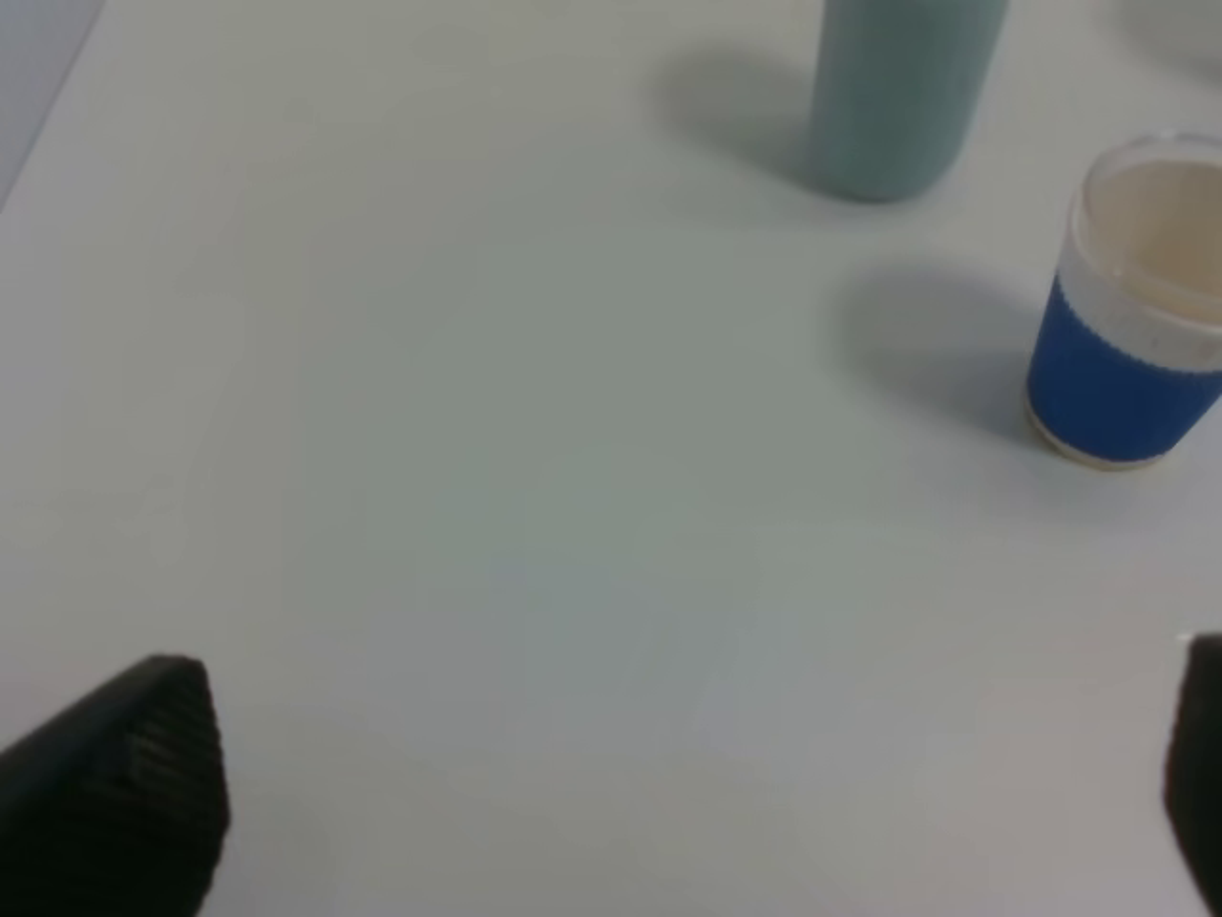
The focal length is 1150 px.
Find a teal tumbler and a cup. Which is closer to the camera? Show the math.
Teal tumbler: at (898, 86), depth ≈ 40.5 cm
Cup: at (1137, 308), depth ≈ 32.4 cm
Depths: 32.4 < 40.5
Closer to the camera: cup
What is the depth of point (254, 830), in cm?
30.3
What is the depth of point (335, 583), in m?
0.350
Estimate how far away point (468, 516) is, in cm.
36.6
